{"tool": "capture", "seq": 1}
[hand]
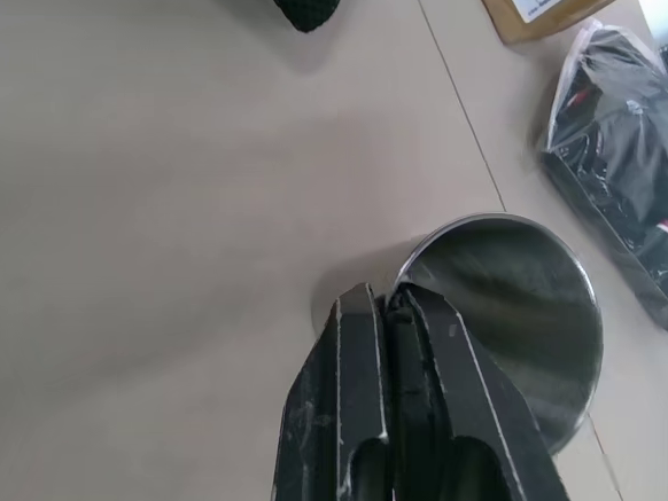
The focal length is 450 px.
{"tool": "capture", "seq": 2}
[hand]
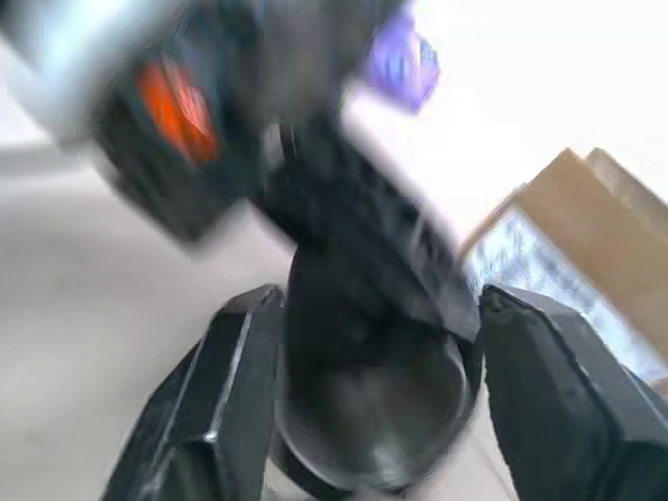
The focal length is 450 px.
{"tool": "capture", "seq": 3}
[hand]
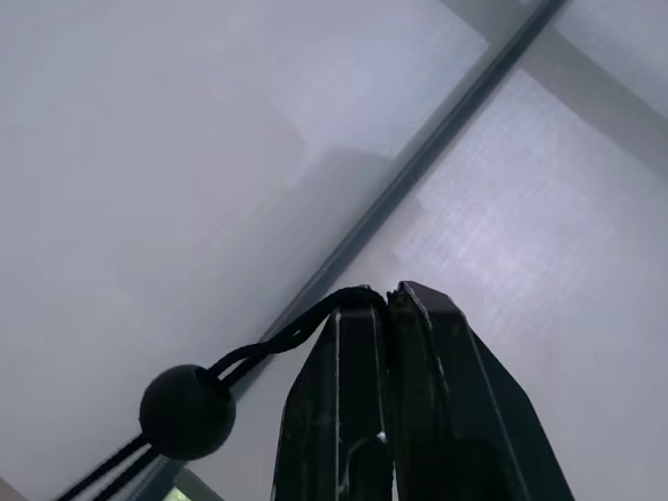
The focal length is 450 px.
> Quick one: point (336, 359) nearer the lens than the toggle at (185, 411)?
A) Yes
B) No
A)
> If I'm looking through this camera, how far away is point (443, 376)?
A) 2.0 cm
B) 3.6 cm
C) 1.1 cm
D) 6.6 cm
D)
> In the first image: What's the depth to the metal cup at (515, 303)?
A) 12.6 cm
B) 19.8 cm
A)
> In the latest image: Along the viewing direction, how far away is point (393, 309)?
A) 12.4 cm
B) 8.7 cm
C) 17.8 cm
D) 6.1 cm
B)
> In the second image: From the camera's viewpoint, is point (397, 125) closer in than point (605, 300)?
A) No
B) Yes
A)
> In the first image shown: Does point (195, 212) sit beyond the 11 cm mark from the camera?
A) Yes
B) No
A)
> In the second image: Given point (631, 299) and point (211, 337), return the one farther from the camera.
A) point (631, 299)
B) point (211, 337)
A)
